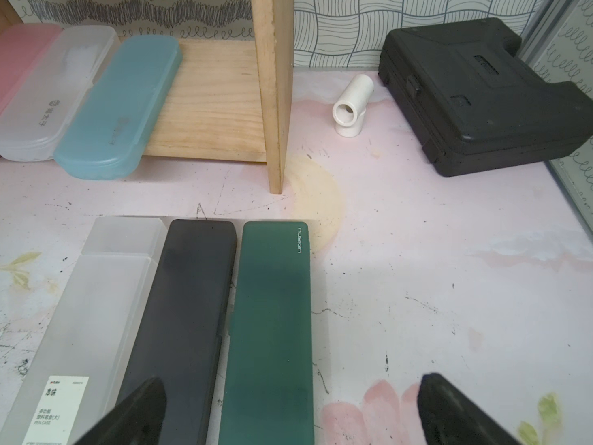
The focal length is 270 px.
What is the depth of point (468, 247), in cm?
30.1
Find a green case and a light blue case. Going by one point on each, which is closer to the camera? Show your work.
Green case: at (267, 423), depth ≈ 19.9 cm
Light blue case: at (99, 149), depth ≈ 25.7 cm
Comparison: 19.9 < 25.7
Answer: green case
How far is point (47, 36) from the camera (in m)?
0.36
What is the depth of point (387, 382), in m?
0.24
